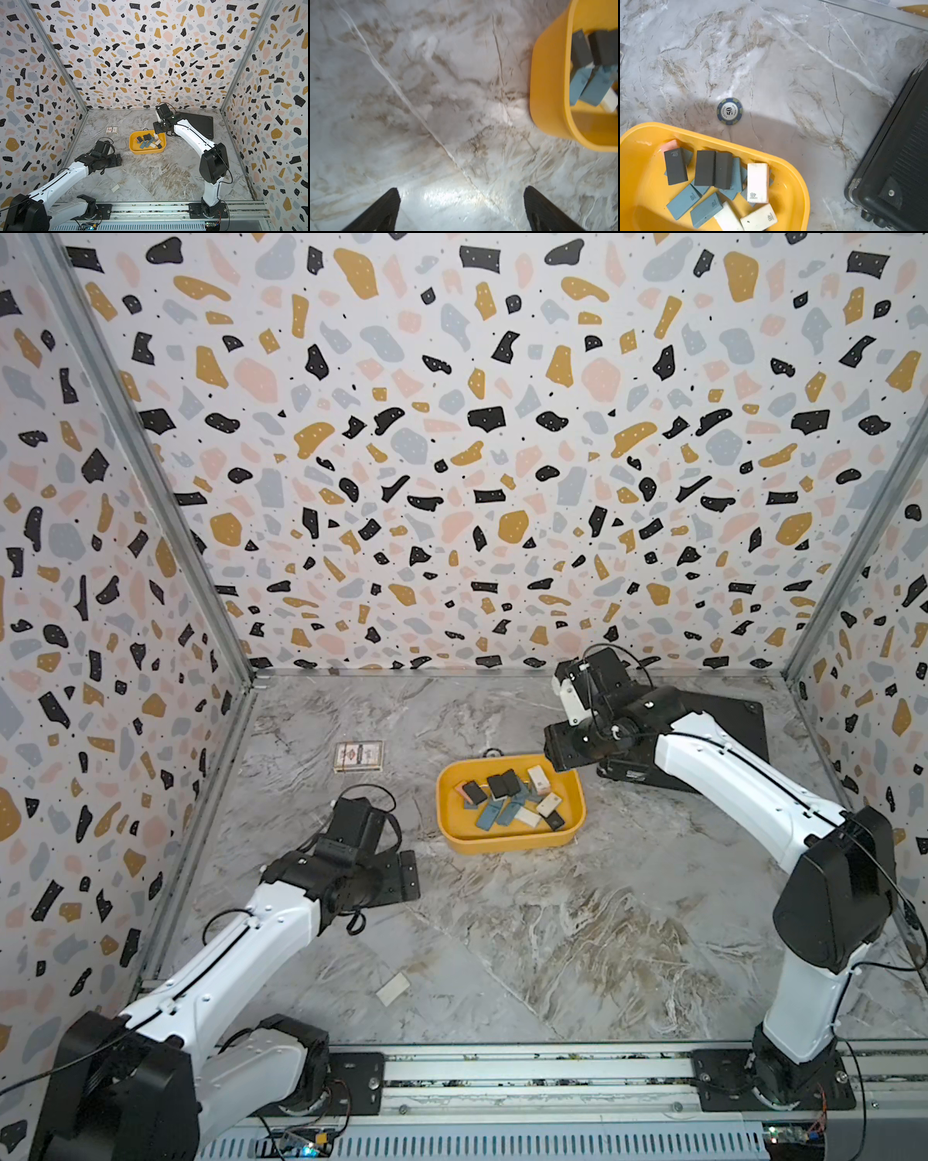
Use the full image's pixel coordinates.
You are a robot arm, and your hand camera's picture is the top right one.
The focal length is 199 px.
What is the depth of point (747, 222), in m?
0.26
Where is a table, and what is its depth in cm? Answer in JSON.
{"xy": [782, 61], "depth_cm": 31.4}
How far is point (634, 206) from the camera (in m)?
0.29
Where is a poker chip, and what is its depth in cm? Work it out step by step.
Pixel: (729, 110)
Opposite edges: (716, 113), (743, 109)
Apparent span = √((743 - 716)² + (113 - 109)²) = 27 px
Physical span ≈ 4.0 cm
Distance from the camera = focal length × physical span / apparent span = 199 × 4.0 / 27 = 29.5 cm
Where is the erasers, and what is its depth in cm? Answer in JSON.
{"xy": [705, 168], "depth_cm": 26.2}
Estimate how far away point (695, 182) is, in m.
0.26
